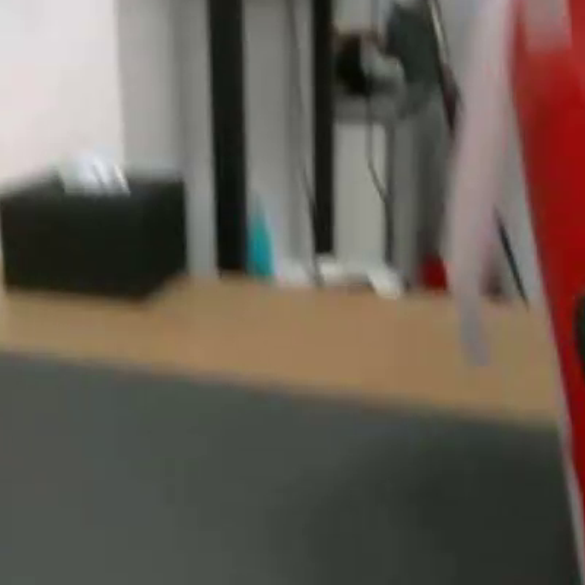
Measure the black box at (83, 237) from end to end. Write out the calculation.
Actual span ≈ 22.7 cm
Edges: (0, 237), (186, 237)
Apparent span = 186 − 0 = 186 px
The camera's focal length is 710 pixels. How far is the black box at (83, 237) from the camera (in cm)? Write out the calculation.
Distance = focal length × actual span / apparent span = 710 × 22.7 / 186 = 86.7 cm
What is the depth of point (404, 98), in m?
2.189
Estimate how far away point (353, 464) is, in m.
0.515
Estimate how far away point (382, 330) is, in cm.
72.7
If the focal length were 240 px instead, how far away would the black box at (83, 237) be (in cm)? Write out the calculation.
Distance = focal length × actual span / apparent span = 240 × 22.7 / 186 = 29.3 cm
